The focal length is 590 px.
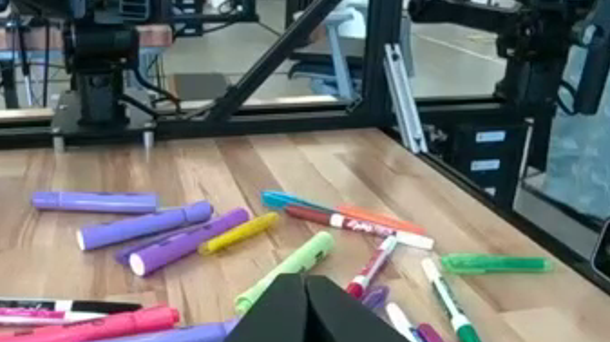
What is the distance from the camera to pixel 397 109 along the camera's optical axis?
0.77 m

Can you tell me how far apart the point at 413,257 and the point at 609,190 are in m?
2.45

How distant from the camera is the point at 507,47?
88.1cm

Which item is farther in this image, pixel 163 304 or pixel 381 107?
pixel 381 107

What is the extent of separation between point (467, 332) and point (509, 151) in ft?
1.88

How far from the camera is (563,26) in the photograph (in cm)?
84.9

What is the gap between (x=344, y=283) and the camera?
441mm

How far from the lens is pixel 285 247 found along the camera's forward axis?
1.605 feet

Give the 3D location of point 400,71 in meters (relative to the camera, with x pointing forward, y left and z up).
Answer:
(0.782, -0.122, 0.128)

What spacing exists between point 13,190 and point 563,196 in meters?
2.75

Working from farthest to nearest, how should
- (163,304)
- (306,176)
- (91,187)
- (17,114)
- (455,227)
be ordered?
(17,114), (306,176), (91,187), (455,227), (163,304)

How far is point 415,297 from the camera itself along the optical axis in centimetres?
42.7

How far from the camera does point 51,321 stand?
366 millimetres

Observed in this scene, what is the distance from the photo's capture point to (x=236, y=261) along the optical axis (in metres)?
0.46

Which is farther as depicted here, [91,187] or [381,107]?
[381,107]

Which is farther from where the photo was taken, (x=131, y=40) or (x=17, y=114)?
(x=17, y=114)

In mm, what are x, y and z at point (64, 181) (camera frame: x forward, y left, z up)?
(597, 253, -11)

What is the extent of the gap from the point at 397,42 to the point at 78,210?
46.2 centimetres

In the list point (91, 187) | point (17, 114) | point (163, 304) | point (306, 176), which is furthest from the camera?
point (17, 114)

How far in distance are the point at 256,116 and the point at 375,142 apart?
165 mm

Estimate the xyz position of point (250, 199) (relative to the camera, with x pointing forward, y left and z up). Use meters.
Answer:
(0.574, 0.054, -0.029)

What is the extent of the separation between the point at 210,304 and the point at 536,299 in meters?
0.24

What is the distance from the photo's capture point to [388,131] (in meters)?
0.81
